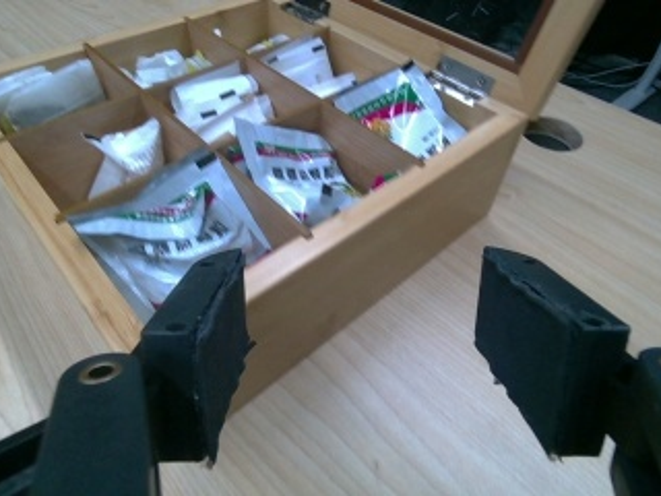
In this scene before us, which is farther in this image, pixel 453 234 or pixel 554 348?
pixel 453 234

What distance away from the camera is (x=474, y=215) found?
0.913 ft

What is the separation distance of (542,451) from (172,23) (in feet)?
1.083

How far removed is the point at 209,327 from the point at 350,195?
0.503ft

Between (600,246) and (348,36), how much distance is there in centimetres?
21.2

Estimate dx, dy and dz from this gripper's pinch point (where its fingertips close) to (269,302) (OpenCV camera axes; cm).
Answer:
(-3.0, 1.4, 5.4)

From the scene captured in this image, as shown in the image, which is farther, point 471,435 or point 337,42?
point 337,42

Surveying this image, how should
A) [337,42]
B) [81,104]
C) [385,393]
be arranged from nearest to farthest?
1. [385,393]
2. [81,104]
3. [337,42]

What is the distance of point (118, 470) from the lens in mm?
48

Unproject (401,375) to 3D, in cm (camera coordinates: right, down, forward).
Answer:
(3.5, 6.2, 21.9)

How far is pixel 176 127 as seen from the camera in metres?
0.223

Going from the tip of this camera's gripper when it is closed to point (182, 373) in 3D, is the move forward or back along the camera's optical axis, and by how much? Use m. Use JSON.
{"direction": "back", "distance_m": 0.046}

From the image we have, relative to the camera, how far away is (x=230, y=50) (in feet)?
0.924

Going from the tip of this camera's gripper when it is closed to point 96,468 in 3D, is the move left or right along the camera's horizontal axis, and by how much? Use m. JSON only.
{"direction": "left", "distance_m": 0.033}

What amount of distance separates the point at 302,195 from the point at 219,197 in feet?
0.128

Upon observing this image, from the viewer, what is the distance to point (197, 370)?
0.221ft

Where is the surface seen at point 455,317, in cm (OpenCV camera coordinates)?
(6.7, 3.7, 24.3)

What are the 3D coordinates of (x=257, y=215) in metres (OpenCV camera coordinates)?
(-0.032, -0.014, 0.197)

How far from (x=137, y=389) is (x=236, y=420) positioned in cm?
15.3

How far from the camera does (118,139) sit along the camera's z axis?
23.4 centimetres

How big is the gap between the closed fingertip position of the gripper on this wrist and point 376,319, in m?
0.132

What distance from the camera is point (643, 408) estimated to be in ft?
0.202

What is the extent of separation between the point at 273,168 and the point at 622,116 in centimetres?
33.8

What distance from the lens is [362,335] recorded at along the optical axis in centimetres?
23.3

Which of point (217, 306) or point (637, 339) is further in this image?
point (637, 339)

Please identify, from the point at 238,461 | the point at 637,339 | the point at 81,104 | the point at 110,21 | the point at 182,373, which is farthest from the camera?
the point at 110,21

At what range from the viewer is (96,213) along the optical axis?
0.585ft
